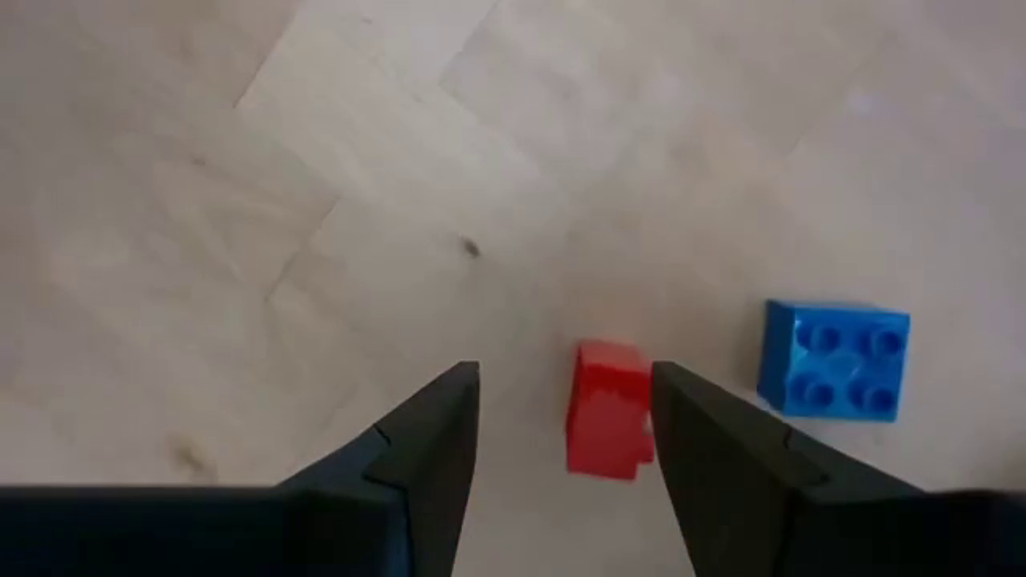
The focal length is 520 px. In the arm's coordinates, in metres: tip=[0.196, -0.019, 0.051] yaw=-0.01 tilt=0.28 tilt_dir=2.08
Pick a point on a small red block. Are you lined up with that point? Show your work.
Small red block: pixel (609, 428)
Where the gripper would land: (575, 328)
Offset right in the image ~ 0.011 m
Offset up in the image ~ -0.025 m
Image right, in the arm's axes = (cos(yaw), sin(yaw)) = (cos(-0.01), sin(-0.01)) = (1.000, -0.010)
Image up, in the arm's axes = (-sin(yaw), cos(yaw)) = (0.010, 1.000)
Move = offset right * image right + offset up * image up = 0.011 * (1.000, -0.010) + (-0.025) * (0.010, 1.000) = (0.011, -0.025) m
Goal = tip + move = (0.196, -0.019) + (0.011, -0.025) = (0.207, -0.044) m
Distance to move = sqrt(0.011**2 + (-0.025)**2) = 0.027 m
Lined up (within 0.02 m)? 0.027 >= 0.02, so no
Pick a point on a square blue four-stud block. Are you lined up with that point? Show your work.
Square blue four-stud block: pixel (834, 359)
Where the gripper would land: (575, 328)
Offset right in the image ~ 0.071 m
Offset up in the image ~ -0.003 m
Image right, in the arm's axes = (cos(yaw), sin(yaw)) = (cos(-0.01), sin(-0.01)) = (1.000, -0.010)
Image up, in the arm's axes = (-sin(yaw), cos(yaw)) = (0.010, 1.000)
Move = offset right * image right + offset up * image up = 0.071 * (1.000, -0.010) + (-0.003) * (0.010, 1.000) = (0.071, -0.004) m
Goal = tip + move = (0.196, -0.019) + (0.071, -0.004) = (0.267, -0.023) m
Distance to move = sqrt(0.071**2 + (-0.004)**2) = 0.071 m
Lined up (within 0.02 m)? 0.071 >= 0.02, so no
